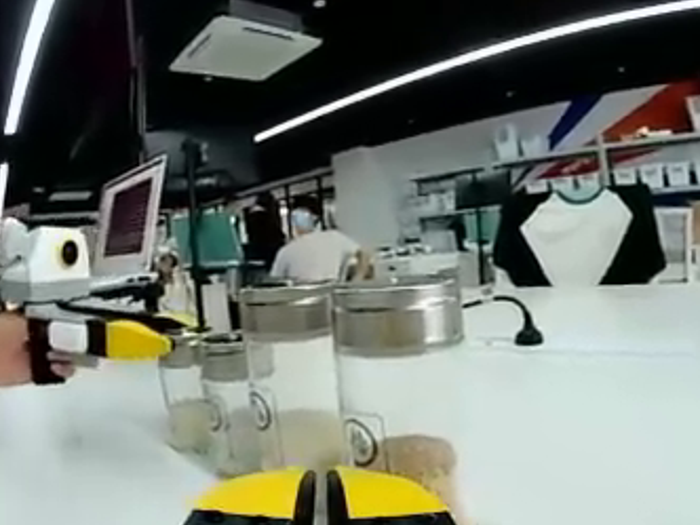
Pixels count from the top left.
closest to lens, the point at (273, 397) or the point at (186, 488) ... The point at (273, 397)
lens-to-point at (496, 367) distance ... 45.7 centimeters
the point at (488, 121) camera distance ... 517.4 centimeters
the point at (201, 275) to the point at (273, 397) straight line ... 190.7 centimeters
line length the point at (488, 121) to the point at (513, 433) ... 547.3 centimeters
